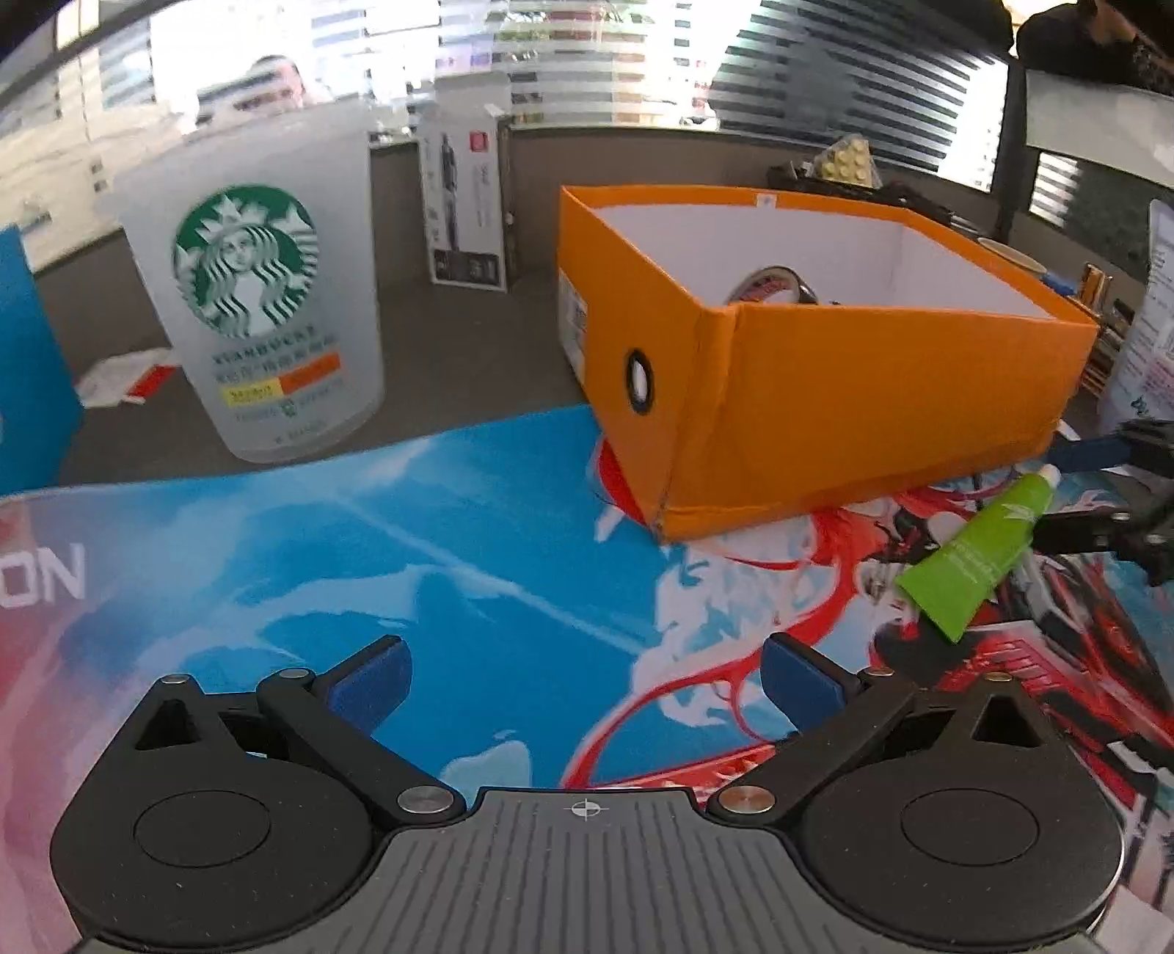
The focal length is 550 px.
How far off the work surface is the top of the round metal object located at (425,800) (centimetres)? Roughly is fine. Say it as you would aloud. ten centimetres
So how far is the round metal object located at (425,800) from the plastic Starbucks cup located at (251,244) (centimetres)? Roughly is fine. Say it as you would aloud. twenty-three centimetres
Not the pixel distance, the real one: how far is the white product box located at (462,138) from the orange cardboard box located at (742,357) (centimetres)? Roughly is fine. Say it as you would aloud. thirty-two centimetres
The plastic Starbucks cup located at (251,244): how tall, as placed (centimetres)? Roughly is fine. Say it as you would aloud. seventeen centimetres
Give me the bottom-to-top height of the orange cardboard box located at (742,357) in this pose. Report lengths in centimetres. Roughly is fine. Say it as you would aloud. eleven centimetres
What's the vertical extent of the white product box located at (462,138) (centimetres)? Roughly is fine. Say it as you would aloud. seventeen centimetres
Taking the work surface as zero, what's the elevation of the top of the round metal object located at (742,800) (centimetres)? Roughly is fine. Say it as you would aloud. ten centimetres
